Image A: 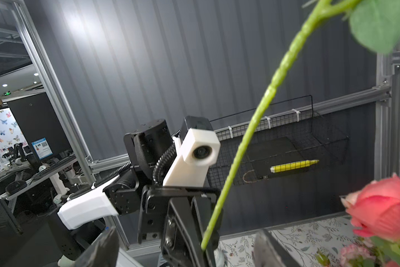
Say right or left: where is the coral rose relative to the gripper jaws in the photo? right
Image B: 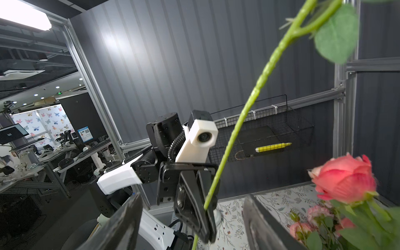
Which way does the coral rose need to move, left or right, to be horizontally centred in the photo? left
